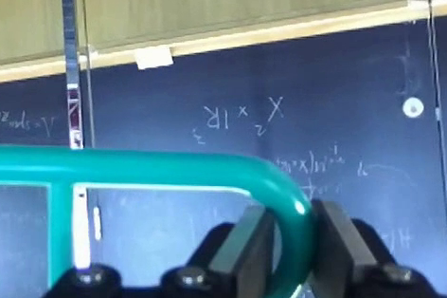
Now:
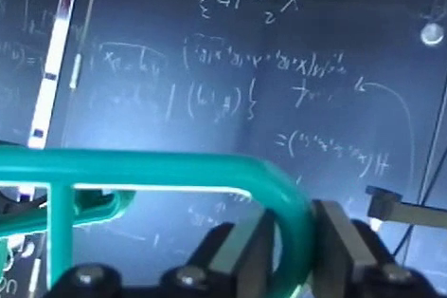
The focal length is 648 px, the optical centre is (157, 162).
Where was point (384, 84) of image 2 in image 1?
[384, 164]
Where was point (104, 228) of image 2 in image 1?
out of view
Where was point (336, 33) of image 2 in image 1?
[325, 128]
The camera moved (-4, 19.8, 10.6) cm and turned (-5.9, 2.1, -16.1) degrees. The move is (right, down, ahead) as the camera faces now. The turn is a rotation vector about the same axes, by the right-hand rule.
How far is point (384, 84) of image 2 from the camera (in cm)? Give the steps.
In image 1: (384, 164)
Lens distortion: small
With the camera's turn undone = (384, 164) rotated by (5.9, -2.1, 16.1) degrees = (358, 157)
Disparity in y = 157 - 84 = 73 px
Pixels from centre = 157 - 162 = -5 px
Depth = (focal length * move down - pixels from centre * move ahead) / disparity = (648 * 19.8 - (-5) * 10.6) / 73 = (12830.4 - (-53)) / 73 = 12883.4 / 73 = 176.5 cm
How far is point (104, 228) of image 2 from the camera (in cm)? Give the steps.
In image 1: out of view, so can't triangulate
Estimated depth ≈ 202.8 cm
